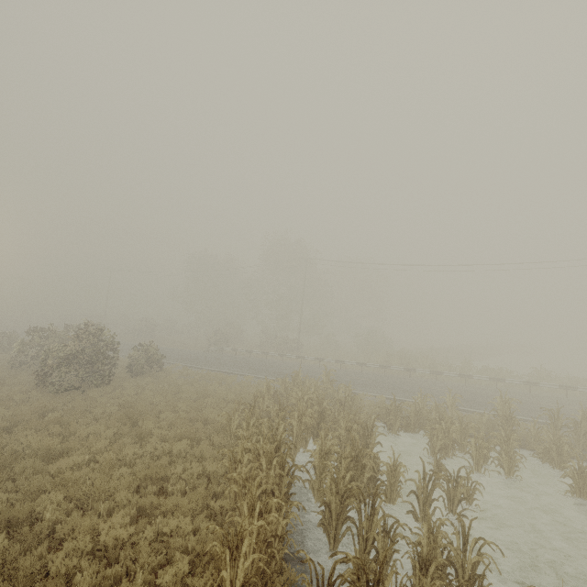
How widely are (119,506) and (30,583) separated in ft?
6.18

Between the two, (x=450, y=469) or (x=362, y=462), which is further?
(x=450, y=469)

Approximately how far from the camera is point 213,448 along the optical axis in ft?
33.2

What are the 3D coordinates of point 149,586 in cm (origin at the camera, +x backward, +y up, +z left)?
(-516, -515, 252)

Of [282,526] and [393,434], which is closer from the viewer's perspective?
[282,526]

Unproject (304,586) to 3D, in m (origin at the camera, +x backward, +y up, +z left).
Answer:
(-5.46, -5.45, -0.20)

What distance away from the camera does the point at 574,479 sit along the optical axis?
28.8 ft

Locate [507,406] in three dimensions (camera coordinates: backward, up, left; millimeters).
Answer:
(-12641, -4878, -9224)

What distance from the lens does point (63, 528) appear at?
6.23 meters

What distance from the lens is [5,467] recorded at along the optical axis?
26.9 feet

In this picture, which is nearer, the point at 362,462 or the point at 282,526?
the point at 282,526

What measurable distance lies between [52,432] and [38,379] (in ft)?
20.9

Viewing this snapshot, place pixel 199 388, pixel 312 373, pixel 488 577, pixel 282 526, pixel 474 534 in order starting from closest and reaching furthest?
pixel 282 526 → pixel 488 577 → pixel 474 534 → pixel 199 388 → pixel 312 373

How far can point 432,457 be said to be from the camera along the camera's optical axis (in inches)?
416

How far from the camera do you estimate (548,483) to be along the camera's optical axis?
413 inches

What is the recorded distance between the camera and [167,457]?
8.71m

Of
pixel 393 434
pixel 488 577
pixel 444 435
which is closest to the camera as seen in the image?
pixel 488 577

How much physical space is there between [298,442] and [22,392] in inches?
581

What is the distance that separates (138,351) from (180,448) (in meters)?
13.7

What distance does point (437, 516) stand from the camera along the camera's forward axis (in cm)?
820
